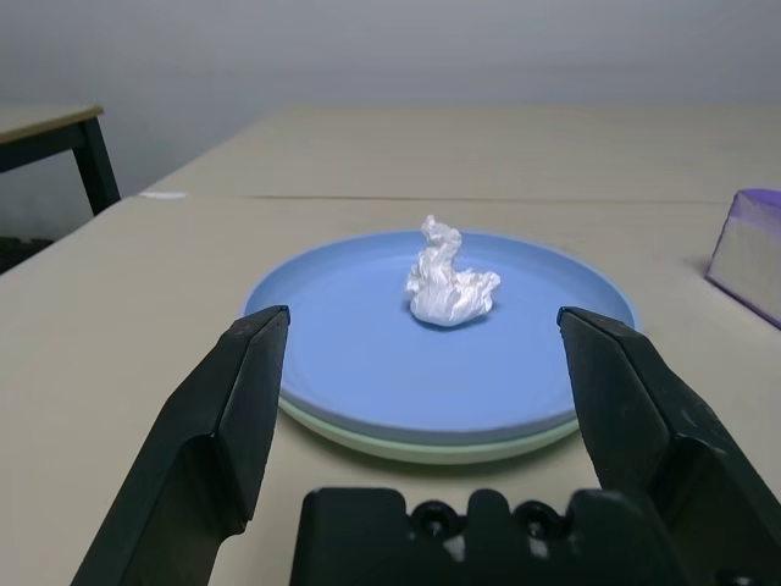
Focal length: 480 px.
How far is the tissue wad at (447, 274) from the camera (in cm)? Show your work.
Actual size ≈ 4.7 cm
Endpoints: (415, 265), (494, 288)
Size in pixels = sqrt((494 - 415)^2 + (288 - 265)^2) = 82 px
Depth = focal length * actual size / size in pixels = 480 * 4.7 / 82 = 27.5 cm
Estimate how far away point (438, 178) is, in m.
0.551
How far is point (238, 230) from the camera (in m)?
0.425
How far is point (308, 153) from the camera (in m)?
0.672
